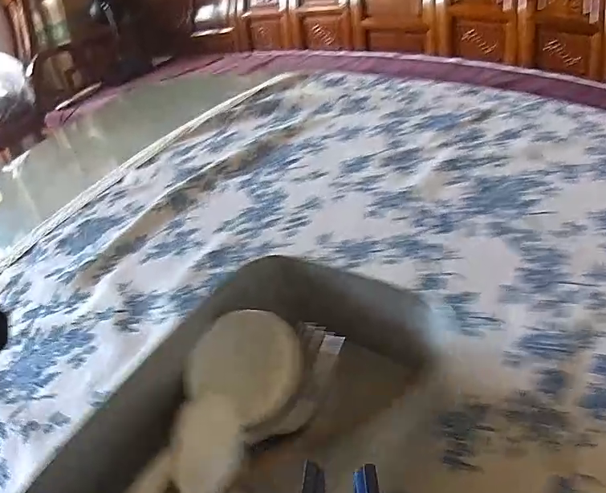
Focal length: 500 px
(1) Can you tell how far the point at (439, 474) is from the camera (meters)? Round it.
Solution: around 0.20 meters
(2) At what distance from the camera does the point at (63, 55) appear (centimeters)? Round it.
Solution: around 160 centimeters
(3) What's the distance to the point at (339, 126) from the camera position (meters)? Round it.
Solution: around 0.56 meters
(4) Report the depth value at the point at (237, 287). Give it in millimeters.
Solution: around 263 millimeters
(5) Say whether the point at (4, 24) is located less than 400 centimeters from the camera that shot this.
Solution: yep
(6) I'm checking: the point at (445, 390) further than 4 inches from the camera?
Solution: yep
